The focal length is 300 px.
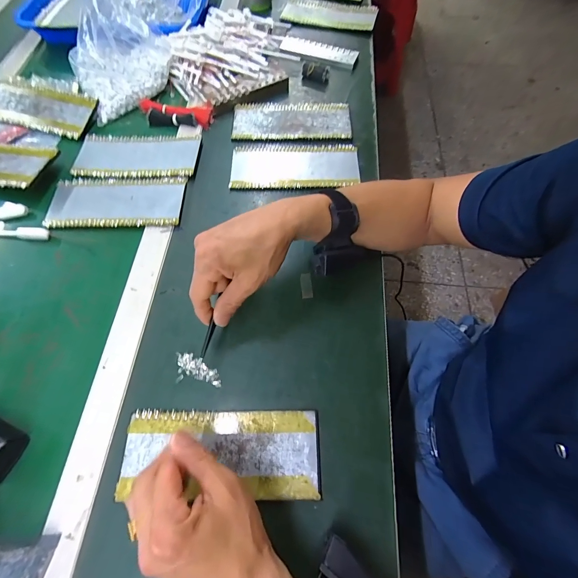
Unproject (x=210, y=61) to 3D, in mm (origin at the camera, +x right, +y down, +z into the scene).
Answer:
(-142, -409, 539)

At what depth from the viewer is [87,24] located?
0.50 meters

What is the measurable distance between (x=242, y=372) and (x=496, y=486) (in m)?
0.29

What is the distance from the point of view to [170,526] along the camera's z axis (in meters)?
0.21

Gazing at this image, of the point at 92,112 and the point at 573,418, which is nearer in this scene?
the point at 573,418

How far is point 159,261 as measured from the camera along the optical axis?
0.41 metres

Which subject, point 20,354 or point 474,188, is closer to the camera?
point 474,188

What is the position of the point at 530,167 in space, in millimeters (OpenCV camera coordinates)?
(220, -111, 273)

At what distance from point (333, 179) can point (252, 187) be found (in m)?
0.12

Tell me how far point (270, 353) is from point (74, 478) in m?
0.24

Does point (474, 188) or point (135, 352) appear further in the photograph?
point (135, 352)

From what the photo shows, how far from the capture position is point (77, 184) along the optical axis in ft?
1.53

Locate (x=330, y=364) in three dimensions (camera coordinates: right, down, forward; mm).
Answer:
(50, 90, 359)

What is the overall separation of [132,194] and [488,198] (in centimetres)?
46.6

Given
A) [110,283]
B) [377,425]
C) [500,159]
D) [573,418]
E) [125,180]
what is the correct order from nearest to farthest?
[573,418], [377,425], [110,283], [125,180], [500,159]

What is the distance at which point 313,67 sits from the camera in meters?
0.55

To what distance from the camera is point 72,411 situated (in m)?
0.34

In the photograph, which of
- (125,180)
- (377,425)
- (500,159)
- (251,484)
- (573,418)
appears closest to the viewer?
(573,418)

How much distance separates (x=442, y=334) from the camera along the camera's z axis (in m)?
0.51

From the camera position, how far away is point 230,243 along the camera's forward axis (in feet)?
0.93

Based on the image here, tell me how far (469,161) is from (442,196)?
149.1cm

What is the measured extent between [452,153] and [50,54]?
1.62m

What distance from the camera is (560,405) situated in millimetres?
220
